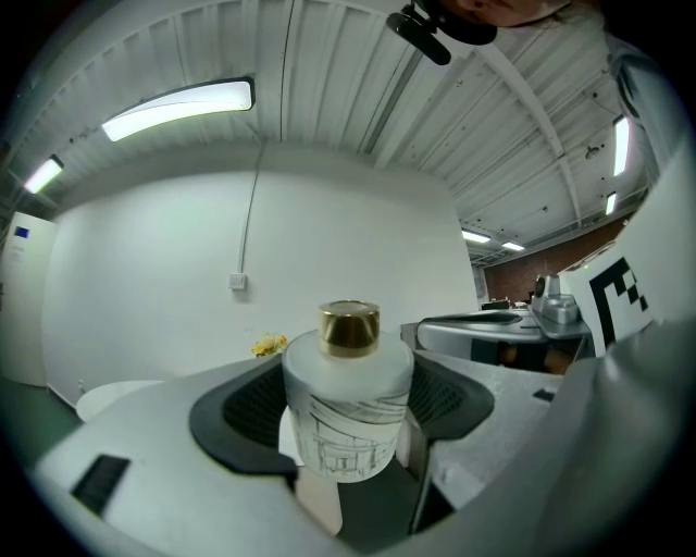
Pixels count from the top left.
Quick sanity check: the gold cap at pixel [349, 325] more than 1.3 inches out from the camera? Yes
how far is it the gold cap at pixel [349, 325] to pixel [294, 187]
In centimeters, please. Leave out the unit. 126.3
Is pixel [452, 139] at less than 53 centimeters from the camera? No
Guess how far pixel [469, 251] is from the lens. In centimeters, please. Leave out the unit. 445.0
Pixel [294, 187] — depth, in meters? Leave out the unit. 1.065
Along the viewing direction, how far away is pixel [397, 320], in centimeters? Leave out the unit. 107.0
